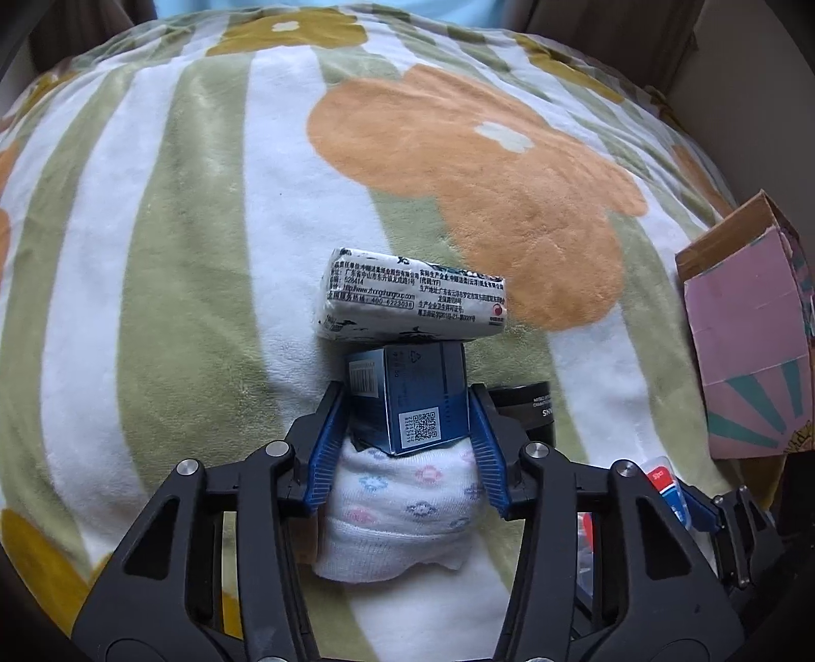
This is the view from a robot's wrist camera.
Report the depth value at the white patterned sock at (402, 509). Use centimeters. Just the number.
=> 8.8
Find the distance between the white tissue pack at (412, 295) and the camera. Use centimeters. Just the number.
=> 9.4
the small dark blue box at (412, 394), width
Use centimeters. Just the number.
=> 4.1
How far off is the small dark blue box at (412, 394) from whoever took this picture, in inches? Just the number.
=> 3.9
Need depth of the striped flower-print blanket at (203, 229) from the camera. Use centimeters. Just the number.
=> 12.8
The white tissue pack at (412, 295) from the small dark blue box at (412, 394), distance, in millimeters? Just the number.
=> 33
